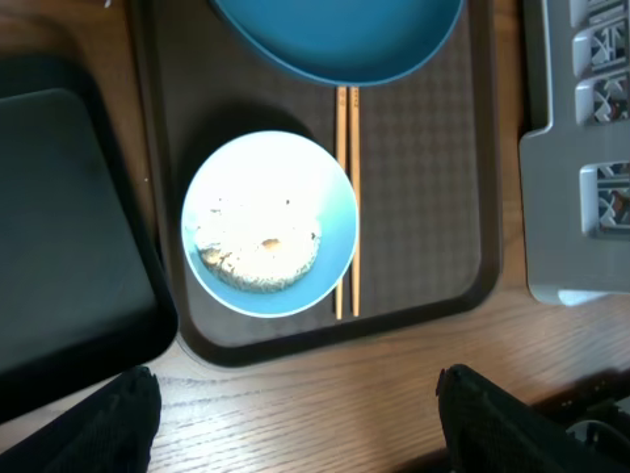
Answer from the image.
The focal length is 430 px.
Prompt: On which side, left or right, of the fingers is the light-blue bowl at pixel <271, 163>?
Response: left

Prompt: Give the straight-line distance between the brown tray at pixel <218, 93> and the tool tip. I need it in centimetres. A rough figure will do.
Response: 26

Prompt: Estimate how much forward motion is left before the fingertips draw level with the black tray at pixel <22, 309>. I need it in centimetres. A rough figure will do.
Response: 15

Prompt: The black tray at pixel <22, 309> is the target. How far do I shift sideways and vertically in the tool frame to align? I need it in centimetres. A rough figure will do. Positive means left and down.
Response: (+17, +9)

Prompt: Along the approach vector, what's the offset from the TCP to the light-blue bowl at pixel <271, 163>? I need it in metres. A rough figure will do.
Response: 0.22

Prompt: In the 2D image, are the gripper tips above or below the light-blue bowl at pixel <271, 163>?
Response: below

